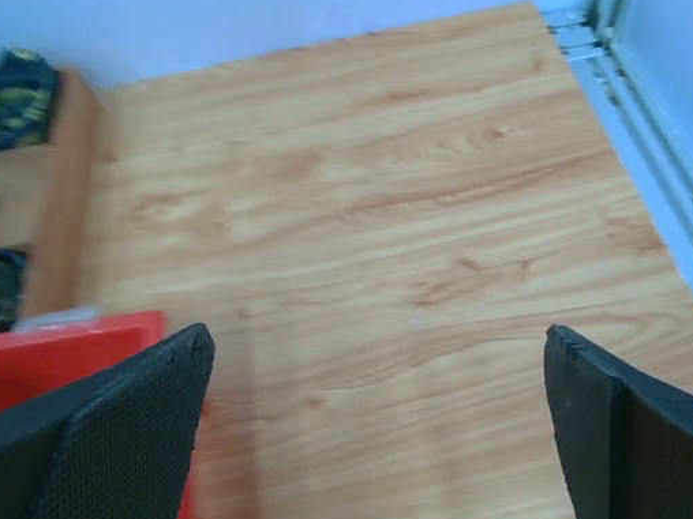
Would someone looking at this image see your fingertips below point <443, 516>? No.
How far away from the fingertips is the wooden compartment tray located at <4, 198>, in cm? Roughly 44.3 centimetres.
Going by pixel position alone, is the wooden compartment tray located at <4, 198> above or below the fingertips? Above.
